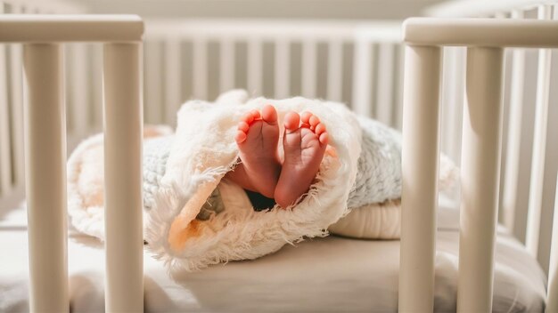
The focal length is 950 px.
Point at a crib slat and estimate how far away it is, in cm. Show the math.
Position in the image: (539, 144)
Edges: (532, 254), (548, 5)
Span in pixels = √((548 - 532)² + (254 - 5)²) = 250 px
Real span ≈ 28.7 cm
Distance from the camera = focal length × real span / span in pixels = 950 × 28.7 / 250 = 109.1 cm
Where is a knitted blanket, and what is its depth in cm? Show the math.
Position in the image: (239, 224)
Edges: (70, 195), (453, 171)
Span in pixels = √((453 - 70)² + (195 - 171)²) = 384 px
Real span ≈ 39.0 cm
Distance from the camera = focal length × real span / span in pixels = 950 × 39.0 / 384 = 96.5 cm
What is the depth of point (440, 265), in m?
0.969
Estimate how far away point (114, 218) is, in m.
0.897
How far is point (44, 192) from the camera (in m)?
0.891
